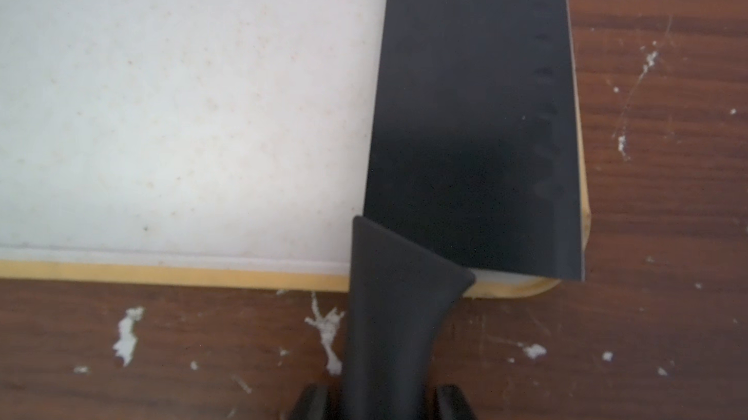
Break down the path from the hand to the black knife located at [470, 76] into its three gripper-frame parts.
A: left: 0.033 m; down: 0.070 m; forward: 0.056 m
B: right: 0.033 m; up: 0.070 m; forward: 0.056 m
C: right: 0.033 m; down: 0.070 m; forward: 0.056 m
D: left: 0.033 m; up: 0.070 m; forward: 0.056 m
B: right: 0.033 m; up: 0.070 m; forward: 0.056 m
Relative to my fingertips, how far to the side is the cream cutting board located at [128, 76]?
A: right: 0.082 m
B: left: 0.082 m
B: left: 0.082 m
Estimate how much forward motion is left before the fingertips draw even with the cream cutting board located at [128, 76].
A: 0.027 m
B: 0.058 m
B: 0.058 m
